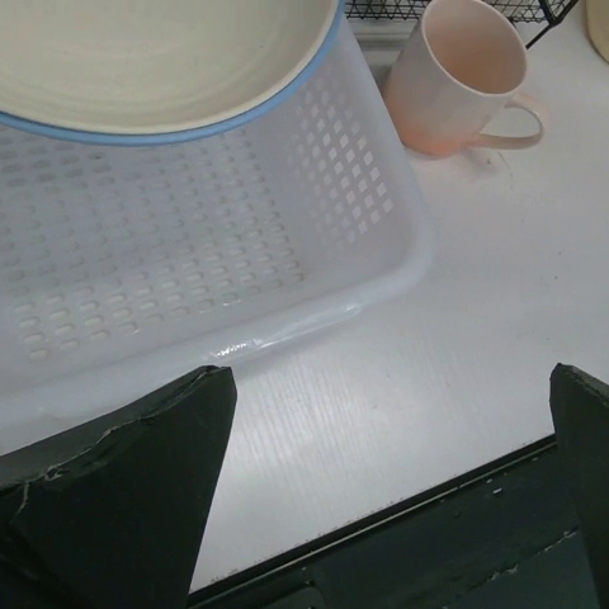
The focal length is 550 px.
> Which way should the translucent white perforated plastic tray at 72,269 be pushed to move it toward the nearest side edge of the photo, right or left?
left
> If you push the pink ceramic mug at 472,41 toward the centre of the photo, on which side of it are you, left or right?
right
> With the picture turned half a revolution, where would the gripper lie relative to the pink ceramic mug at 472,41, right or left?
right
